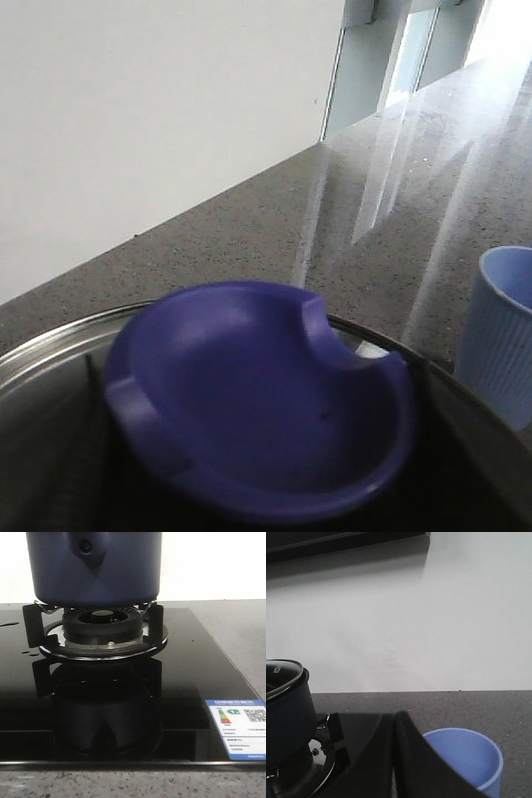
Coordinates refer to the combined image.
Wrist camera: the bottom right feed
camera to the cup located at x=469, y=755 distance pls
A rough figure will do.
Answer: 263 mm
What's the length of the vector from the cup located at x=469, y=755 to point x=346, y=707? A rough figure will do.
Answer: 359 mm
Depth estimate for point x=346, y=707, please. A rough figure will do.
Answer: 575 mm
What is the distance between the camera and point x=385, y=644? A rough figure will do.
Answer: 579 mm
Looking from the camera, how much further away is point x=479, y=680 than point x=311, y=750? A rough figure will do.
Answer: 140 mm
